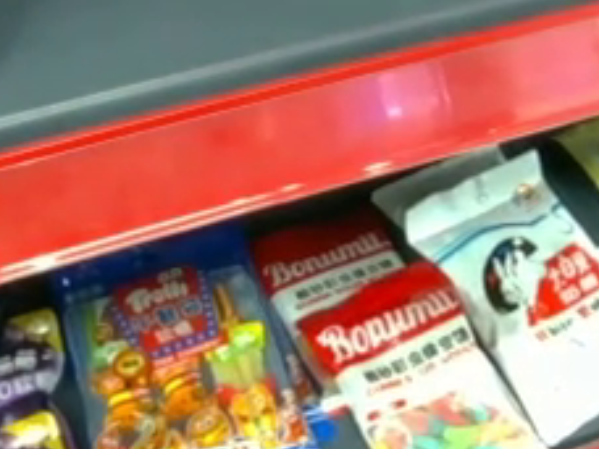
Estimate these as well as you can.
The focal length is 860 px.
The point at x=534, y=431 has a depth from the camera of 64cm.
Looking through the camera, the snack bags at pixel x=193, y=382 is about 63cm away.
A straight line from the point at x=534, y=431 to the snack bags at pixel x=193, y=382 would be 25cm long.
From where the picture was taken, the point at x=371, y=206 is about 77cm away.
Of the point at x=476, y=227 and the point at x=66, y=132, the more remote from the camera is the point at x=476, y=227.
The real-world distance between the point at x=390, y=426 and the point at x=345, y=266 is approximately 14cm.
